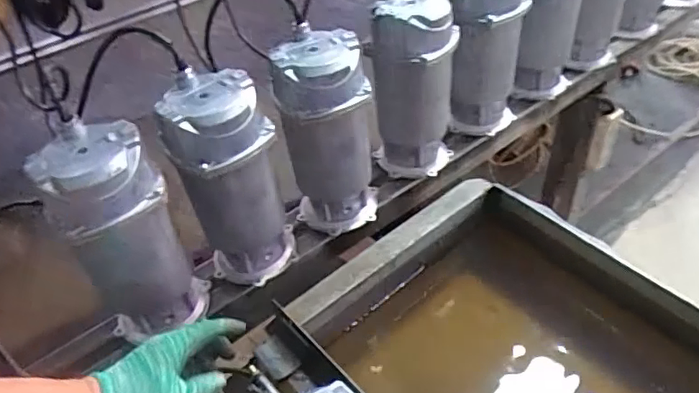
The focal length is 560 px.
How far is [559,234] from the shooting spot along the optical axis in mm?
919

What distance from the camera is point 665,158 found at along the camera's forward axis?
1955mm

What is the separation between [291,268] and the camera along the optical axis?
0.86 metres

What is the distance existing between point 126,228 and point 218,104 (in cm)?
18.2

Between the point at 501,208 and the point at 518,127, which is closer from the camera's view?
the point at 501,208

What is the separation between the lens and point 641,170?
1.97 meters

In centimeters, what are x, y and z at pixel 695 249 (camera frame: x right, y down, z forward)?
(119.7, 18.3, 193.2)

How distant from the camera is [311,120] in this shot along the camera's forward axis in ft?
2.48

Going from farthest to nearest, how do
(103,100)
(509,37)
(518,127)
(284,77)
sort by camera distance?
(103,100), (518,127), (509,37), (284,77)

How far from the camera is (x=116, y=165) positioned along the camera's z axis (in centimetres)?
60.9

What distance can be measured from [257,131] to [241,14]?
61.6 centimetres

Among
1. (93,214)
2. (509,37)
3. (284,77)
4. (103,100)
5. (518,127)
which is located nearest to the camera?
(93,214)

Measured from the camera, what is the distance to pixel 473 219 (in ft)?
3.18

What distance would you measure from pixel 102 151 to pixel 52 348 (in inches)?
14.31

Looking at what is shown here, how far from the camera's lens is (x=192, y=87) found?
0.71 meters

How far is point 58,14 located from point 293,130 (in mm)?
406

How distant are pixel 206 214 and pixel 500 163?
1.49 meters

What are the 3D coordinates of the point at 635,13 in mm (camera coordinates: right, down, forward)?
(624, -400, 1218)

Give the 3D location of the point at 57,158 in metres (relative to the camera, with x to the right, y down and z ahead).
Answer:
(-0.324, -0.042, 0.619)

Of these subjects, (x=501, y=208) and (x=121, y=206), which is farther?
(x=501, y=208)

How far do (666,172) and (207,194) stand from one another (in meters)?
1.79

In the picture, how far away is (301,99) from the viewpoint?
0.74 m

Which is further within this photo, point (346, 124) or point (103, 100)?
point (103, 100)
